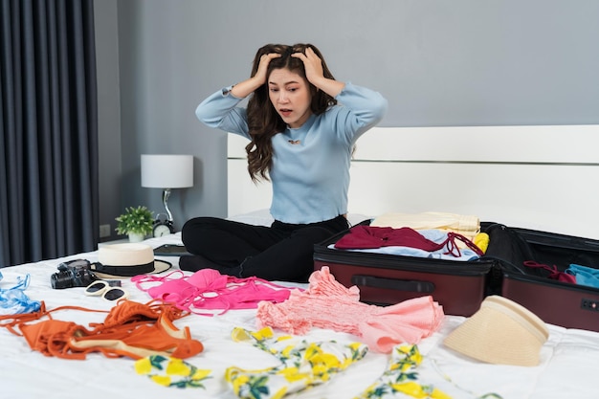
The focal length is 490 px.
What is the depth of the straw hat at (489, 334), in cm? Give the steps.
Edge pixels: (452, 330), (539, 362)
Real size ≈ 17.5 cm
Apparent size = sqrt((539 - 452)^2 + (362 - 330)^2) = 93 px
Distance from the camera = focal length * real size / apparent size = 490 * 17.5 / 93 = 92.2 cm
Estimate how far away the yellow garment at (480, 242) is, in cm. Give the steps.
Edge pixels: (483, 232), (483, 253)
Real size ≈ 6.4 cm
Apparent size = 253 - 232 = 21 px
Distance from the camera = focal length * real size / apparent size = 490 * 6.4 / 21 = 149.3 cm
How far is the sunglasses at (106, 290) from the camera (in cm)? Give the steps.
Edge pixels: (85, 292), (126, 292)
Real size ≈ 10.9 cm
Apparent size = 126 - 85 = 41 px
Distance from the camera = focal length * real size / apparent size = 490 * 10.9 / 41 = 130.3 cm
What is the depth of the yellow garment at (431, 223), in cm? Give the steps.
Edge pixels: (376, 217), (479, 232)
Real size ≈ 33.8 cm
Apparent size = sqrt((479 - 376)^2 + (232 - 217)^2) = 104 px
Distance from the camera = focal length * real size / apparent size = 490 * 33.8 / 104 = 159.2 cm
